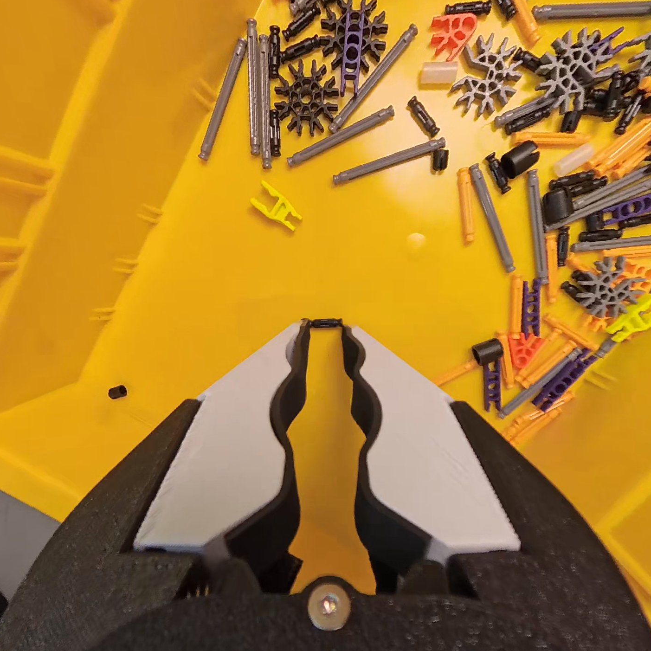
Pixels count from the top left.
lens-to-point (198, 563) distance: 5.7 centimetres.
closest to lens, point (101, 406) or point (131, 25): Point (131, 25).
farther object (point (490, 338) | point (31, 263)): Point (490, 338).
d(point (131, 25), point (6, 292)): 8.0 centimetres.
